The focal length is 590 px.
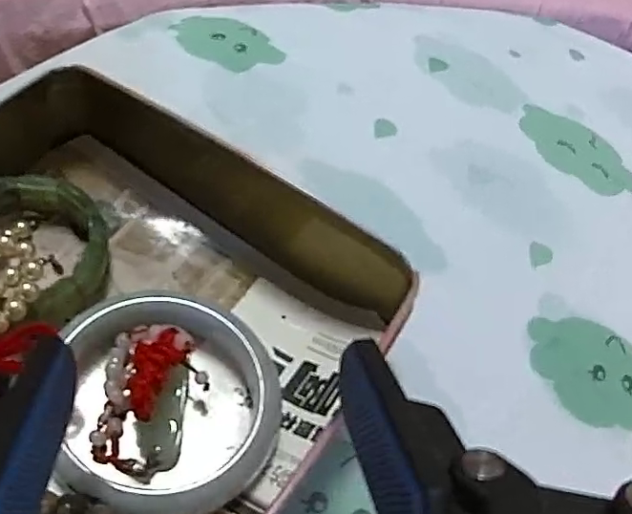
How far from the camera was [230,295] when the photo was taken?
203 mm

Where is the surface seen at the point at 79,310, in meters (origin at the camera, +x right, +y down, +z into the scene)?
(-0.075, 0.018, 0.176)

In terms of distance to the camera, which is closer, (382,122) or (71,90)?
(71,90)

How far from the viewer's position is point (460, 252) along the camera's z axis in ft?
0.76

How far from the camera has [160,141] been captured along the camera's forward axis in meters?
0.20

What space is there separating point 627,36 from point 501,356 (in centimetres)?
84.5

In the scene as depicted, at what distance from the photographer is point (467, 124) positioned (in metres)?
0.28

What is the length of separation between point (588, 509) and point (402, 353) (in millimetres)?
125

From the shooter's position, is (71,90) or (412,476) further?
(71,90)

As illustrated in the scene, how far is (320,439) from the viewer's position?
0.13 metres

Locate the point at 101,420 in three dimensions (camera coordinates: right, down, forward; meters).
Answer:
(-0.062, 0.051, 0.163)

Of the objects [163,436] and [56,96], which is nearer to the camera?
[163,436]

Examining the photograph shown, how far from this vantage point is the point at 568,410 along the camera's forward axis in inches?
7.74

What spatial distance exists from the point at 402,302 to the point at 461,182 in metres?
0.10

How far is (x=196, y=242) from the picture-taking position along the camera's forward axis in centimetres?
21.1

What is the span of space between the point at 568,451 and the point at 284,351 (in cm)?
10.9

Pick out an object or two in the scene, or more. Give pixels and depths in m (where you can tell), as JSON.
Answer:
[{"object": "mottled green bangle", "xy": [79, 220]}, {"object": "tablecloth", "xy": [550, 162], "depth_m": 0.269}]

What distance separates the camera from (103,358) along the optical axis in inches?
6.99
